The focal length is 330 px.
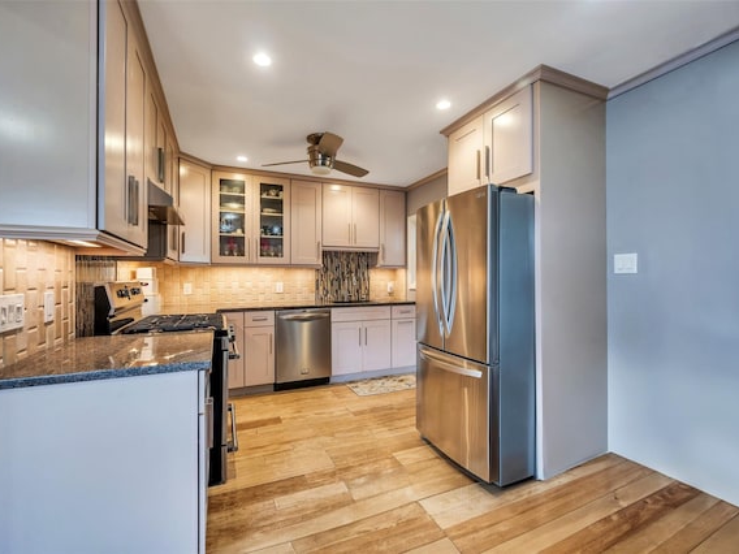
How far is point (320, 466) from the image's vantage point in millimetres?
2120

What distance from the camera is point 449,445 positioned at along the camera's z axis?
85.1 inches

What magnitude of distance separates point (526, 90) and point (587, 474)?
235cm

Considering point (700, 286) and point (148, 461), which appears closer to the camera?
point (148, 461)

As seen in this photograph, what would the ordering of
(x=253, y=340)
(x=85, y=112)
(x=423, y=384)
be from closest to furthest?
1. (x=85, y=112)
2. (x=423, y=384)
3. (x=253, y=340)

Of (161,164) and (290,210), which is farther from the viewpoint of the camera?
(290,210)

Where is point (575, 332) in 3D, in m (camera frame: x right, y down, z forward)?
(1.29, 0.35, 2.16)

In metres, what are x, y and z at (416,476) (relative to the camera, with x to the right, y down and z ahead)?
(0.28, 1.21, 2.04)

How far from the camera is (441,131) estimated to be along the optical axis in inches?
107

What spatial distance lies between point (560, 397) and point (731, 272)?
108cm

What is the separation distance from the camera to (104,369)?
107cm

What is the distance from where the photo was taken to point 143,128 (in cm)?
166

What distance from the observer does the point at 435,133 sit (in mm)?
2790

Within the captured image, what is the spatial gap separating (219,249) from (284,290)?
94cm

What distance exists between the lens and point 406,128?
2.69m

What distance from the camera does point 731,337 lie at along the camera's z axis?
1822 mm

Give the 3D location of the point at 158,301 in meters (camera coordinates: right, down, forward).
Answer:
(-2.04, 0.23, 3.13)

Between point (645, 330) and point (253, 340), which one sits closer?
point (645, 330)

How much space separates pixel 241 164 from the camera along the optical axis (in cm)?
350

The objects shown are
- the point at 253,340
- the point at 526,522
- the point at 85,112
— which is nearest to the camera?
the point at 85,112

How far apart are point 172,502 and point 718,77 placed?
3.22m

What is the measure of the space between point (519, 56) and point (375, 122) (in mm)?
1085

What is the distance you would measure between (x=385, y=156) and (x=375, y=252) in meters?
1.45
